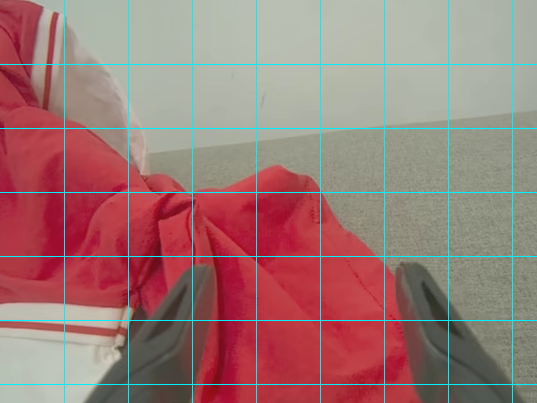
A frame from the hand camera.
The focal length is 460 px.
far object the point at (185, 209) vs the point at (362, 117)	The point at (362, 117).
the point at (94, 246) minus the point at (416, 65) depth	-33.7 centimeters.
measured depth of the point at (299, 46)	61.3 centimeters.
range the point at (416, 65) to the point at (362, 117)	9.5 centimeters.
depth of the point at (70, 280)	24.5 centimeters.
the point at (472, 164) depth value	33.3 centimeters.
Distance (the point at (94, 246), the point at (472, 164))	26.4 centimeters.
